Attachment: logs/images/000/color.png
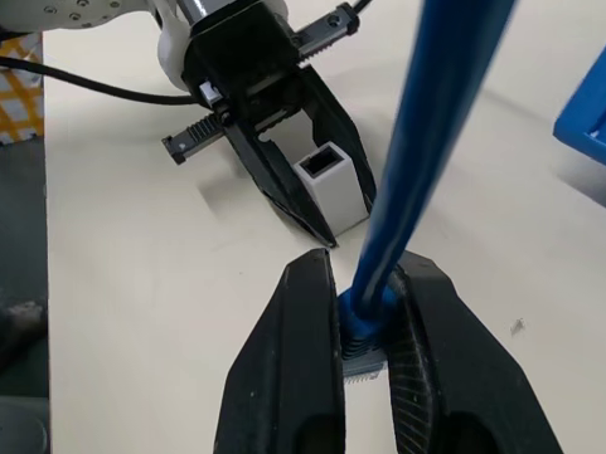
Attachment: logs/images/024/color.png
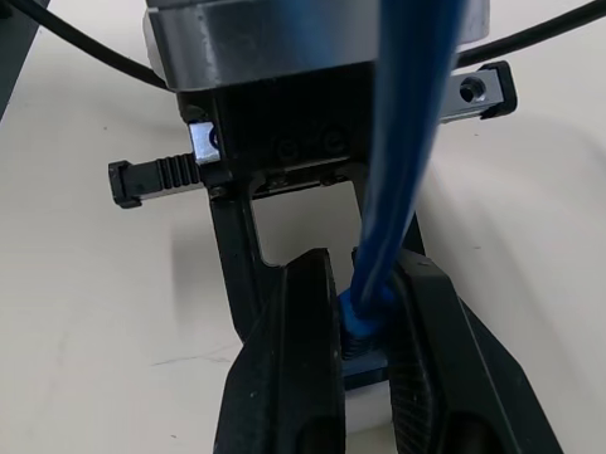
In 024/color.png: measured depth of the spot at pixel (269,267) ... 11.8 cm
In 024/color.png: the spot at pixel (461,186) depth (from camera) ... 18.7 cm
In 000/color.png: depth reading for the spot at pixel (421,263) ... 8.4 cm
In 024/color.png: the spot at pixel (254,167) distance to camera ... 10.9 cm
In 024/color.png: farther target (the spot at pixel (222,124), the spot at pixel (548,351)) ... the spot at pixel (548,351)
